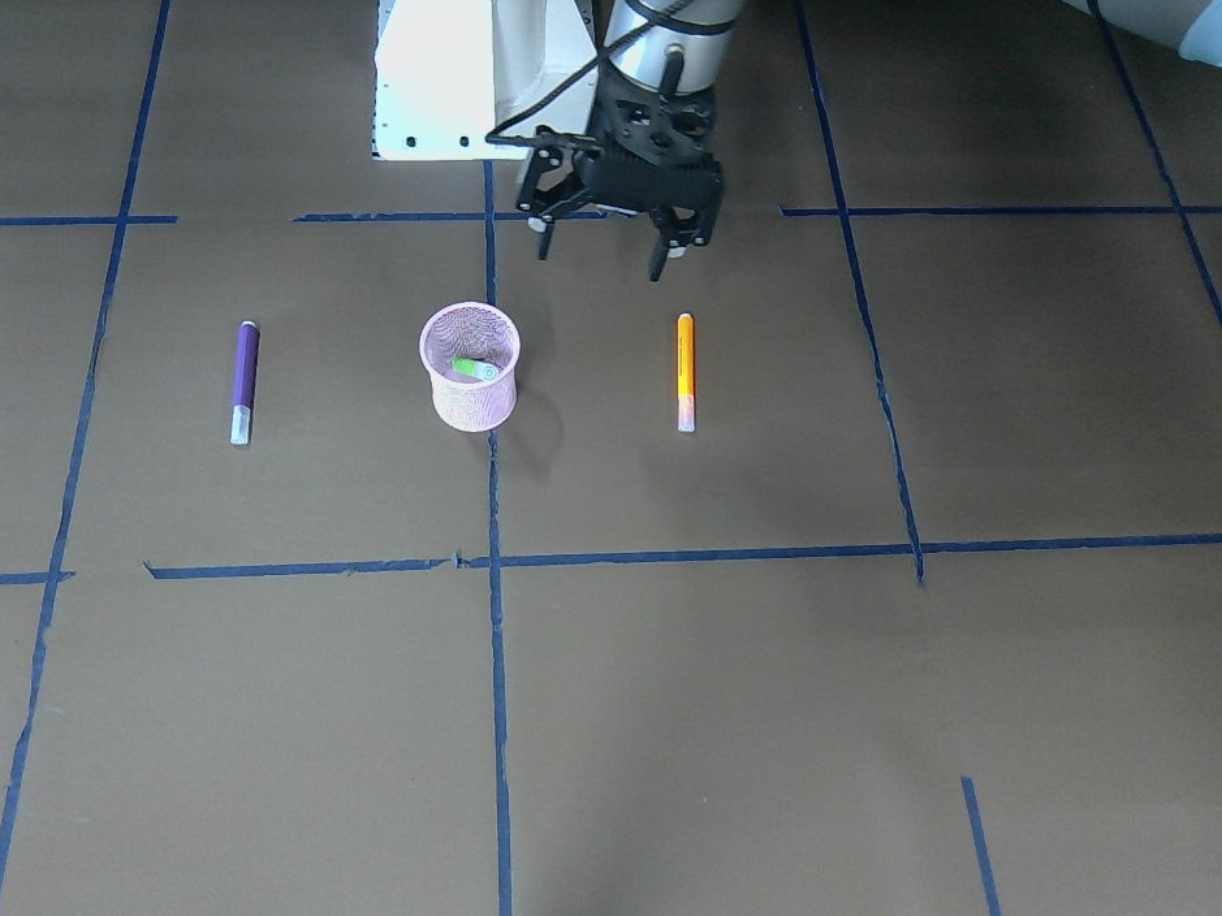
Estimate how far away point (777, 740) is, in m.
0.779
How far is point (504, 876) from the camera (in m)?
0.724
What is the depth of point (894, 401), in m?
0.921
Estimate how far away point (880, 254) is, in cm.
100.6
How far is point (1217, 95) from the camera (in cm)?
112.4
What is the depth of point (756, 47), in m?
1.120
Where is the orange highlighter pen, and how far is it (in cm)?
(685, 328), 93.5 cm
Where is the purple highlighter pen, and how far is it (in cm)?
(246, 374), 89.2 cm
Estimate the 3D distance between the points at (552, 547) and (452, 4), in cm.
57.1
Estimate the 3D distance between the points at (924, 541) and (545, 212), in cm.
48.5
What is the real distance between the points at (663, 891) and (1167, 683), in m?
0.499
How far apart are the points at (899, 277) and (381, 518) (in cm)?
61.5
